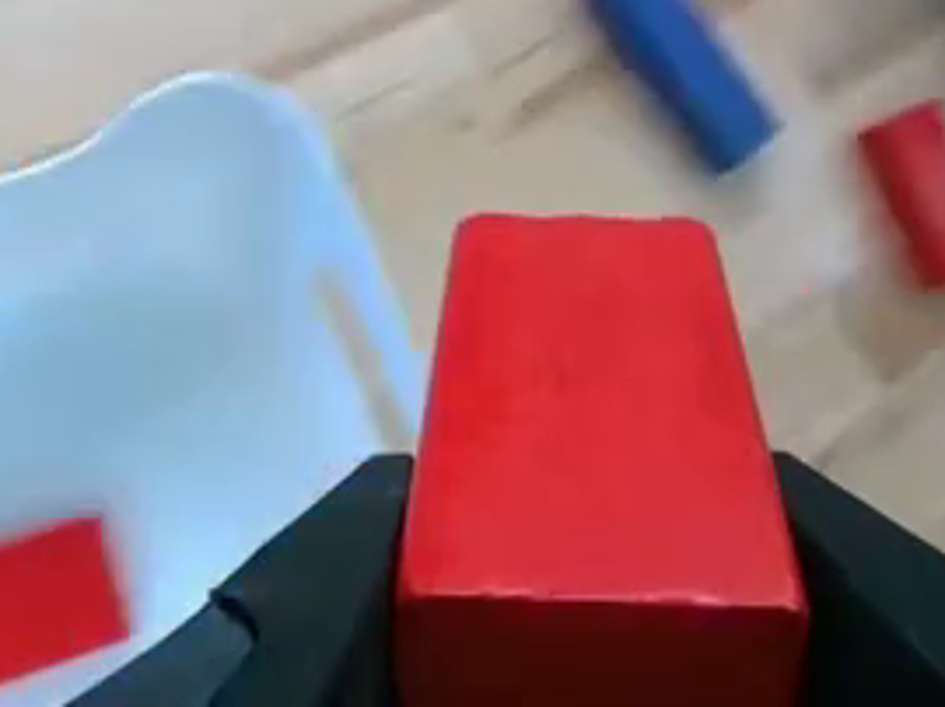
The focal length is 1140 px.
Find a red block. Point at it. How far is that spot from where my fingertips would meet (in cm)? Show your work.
Where the fingertips would meet: at (578, 517), depth: about 11.0 cm
Red block: at (586, 519), depth: about 8.3 cm
Ahead = object depth - fingertip depth = 8.3 - 11.0 = -2.7 cm
Right of the fingertips: about -0.2 cm
Down from the fingertips: about -0.4 cm
Straight-line distance = sqrt(ahead^2 + right^2 + down^2) = sqrt((-2.7)^2 + (-0.2)^2 + (-0.4)^2) = 2.7 cm
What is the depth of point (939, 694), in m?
0.066
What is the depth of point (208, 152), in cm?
24.3
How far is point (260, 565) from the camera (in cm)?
8.0
